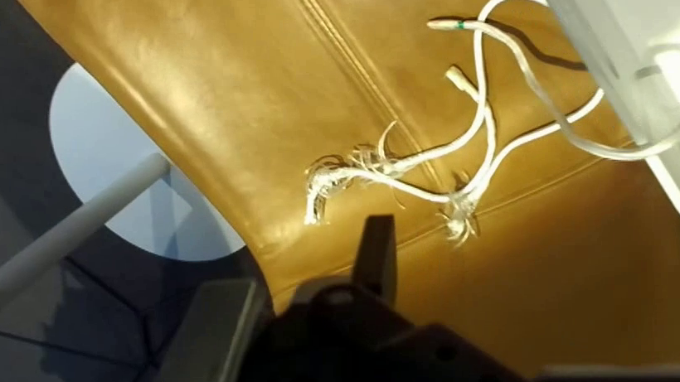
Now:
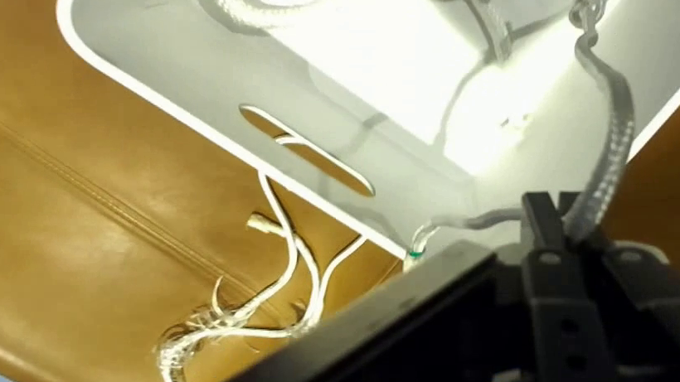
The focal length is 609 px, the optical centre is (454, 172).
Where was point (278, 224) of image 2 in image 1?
[474, 85]
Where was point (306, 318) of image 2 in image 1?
[466, 191]
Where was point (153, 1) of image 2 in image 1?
out of view
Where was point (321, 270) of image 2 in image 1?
[498, 147]
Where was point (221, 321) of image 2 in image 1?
[380, 166]
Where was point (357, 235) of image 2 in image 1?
[550, 121]
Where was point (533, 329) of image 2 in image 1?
on the gripper
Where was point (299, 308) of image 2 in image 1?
[461, 179]
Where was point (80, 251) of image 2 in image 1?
[269, 50]
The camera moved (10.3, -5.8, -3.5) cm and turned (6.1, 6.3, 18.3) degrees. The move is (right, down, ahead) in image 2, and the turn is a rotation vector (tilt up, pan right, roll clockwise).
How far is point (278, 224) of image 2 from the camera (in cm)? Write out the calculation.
Match in image 1: (474, 85)
Lens distortion: small
Without the rotation = (474, 85) rotated by (-6.1, -6.3, -18.3) degrees = (390, 158)
Shift in x = 390 − 278 = 112 px
Pixels from centre = 390 − 454 = -64 px
Depth = (focal length × move right − pixels from centre × move ahead) ÷ shift = (609 × 10.3 − (-64) × (-3.5)) ÷ 112 = (6272.7 − 224) ÷ 112 = 6048.7 ÷ 112 = 54.0 cm
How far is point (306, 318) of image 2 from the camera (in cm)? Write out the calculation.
Match in image 1: (466, 191)
Lens distortion: small
Without the rotation = (466, 191) rotated by (-6.1, -6.3, -18.3) degrees = (416, 261)
Shift in x = 416 − 306 = 110 px
Pixels from centre = 416 − 454 = -38 px
Depth = (focal length × move right − pixels from centre × move ahead) ÷ shift = (609 × 10.3 − (-38) × (-3.5)) ÷ 110 = (6272.7 − 133) ÷ 110 = 6139.7 ÷ 110 = 55.8 cm
